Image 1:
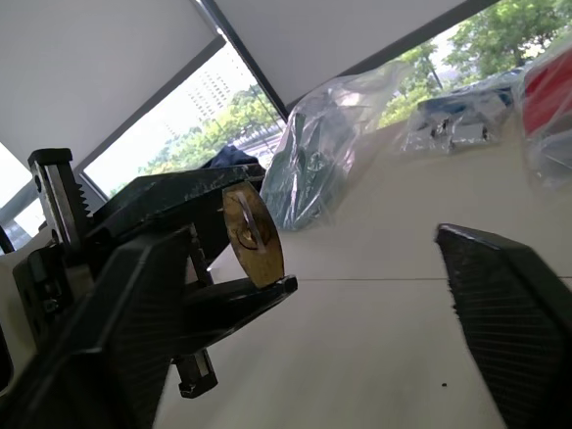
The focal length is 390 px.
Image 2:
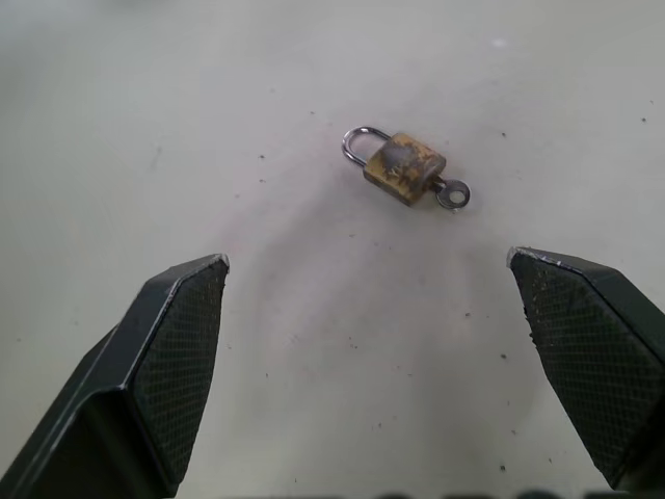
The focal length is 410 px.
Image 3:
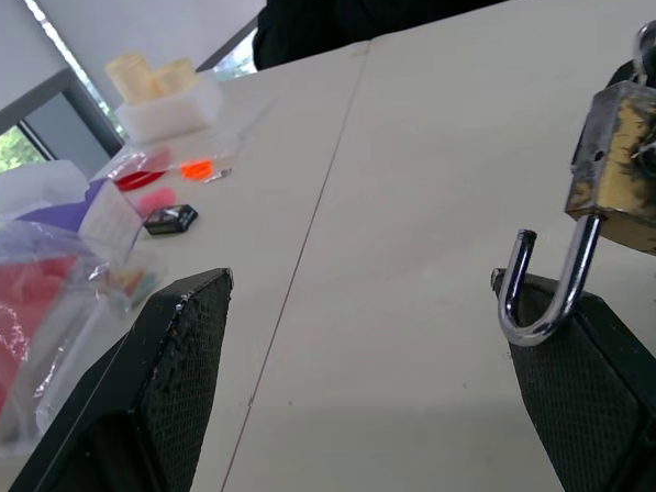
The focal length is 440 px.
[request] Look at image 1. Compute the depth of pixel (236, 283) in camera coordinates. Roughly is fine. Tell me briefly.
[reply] That's 133 mm.
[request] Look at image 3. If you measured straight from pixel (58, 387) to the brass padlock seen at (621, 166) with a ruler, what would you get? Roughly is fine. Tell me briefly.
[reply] My estimate is 289 mm.
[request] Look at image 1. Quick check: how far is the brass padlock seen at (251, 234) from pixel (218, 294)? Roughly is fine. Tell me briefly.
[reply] That's roughly 31 mm.
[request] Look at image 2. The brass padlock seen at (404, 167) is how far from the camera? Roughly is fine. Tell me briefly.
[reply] 146 mm from the camera.
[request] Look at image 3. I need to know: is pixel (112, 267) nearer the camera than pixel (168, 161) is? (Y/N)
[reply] Y
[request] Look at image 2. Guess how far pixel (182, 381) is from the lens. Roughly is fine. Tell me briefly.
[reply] About 72 mm.
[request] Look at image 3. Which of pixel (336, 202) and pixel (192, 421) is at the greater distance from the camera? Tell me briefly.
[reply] Pixel (336, 202), it's more distant.
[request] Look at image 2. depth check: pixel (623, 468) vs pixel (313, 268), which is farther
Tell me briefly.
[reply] The farther one is pixel (313, 268).
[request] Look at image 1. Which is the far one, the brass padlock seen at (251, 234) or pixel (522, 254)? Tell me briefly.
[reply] Looks like the brass padlock seen at (251, 234).
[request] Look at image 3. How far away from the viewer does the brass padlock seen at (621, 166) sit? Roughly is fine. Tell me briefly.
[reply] The depth is 71 mm.
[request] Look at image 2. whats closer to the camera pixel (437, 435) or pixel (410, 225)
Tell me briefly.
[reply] Pixel (437, 435) sits closer.
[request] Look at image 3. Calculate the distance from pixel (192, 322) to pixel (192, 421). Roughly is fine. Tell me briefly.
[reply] Roughly 17 mm.
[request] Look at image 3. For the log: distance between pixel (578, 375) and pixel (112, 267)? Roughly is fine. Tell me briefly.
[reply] About 315 mm apart.
